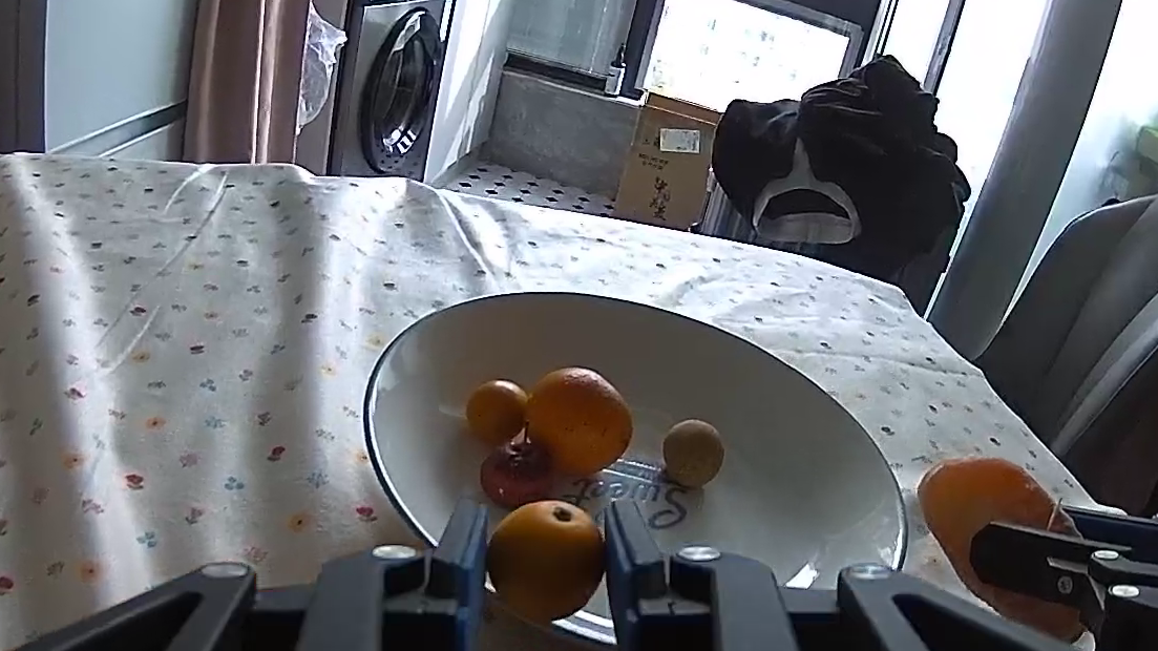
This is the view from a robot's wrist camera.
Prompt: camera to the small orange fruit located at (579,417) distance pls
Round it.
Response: 0.28 m

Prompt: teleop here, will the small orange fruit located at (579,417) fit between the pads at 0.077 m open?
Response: Yes

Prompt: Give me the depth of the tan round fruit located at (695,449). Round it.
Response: 0.30 m

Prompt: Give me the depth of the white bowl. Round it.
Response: 0.30 m

